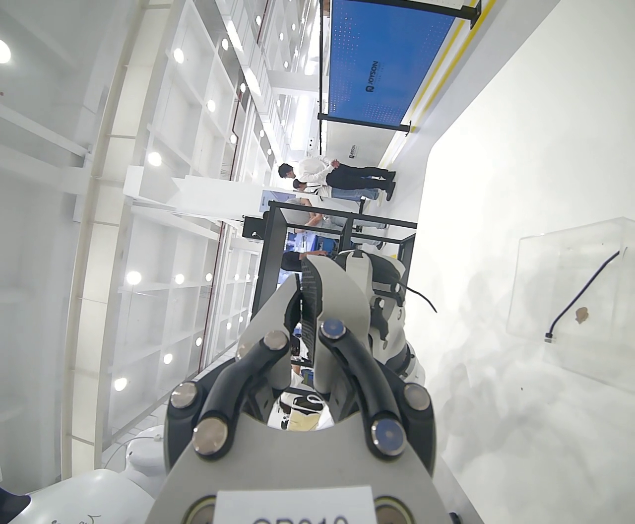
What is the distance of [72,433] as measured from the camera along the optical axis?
3.619 meters

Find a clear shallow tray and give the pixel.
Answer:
(546, 258)

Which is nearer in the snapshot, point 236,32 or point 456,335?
point 456,335

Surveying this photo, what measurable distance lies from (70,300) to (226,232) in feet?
12.757

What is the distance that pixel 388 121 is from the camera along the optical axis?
3.425m

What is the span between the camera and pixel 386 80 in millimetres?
2731

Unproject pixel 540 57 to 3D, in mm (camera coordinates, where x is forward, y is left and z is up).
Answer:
(288, -305, 252)

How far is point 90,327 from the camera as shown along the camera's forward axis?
12.664 feet

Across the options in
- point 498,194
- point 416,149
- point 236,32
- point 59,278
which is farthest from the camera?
point 236,32

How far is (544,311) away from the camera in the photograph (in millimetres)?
240

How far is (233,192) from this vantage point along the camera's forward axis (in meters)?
4.546

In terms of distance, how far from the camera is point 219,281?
7167mm

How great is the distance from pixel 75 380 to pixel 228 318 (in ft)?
13.522

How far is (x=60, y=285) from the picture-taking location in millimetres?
3674

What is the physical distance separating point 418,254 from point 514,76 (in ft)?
1.299

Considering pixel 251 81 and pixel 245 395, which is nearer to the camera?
pixel 245 395

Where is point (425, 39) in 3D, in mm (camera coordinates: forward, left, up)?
(2169, -1061, 1958)

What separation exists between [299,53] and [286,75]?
1732mm
